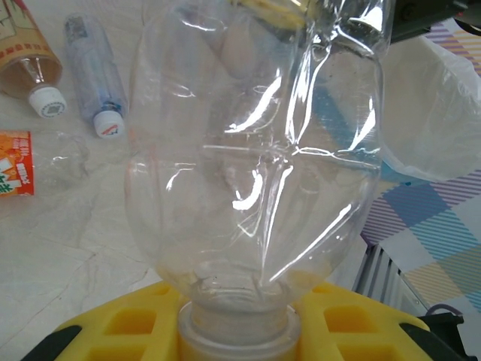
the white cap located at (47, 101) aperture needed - 3.0 cm
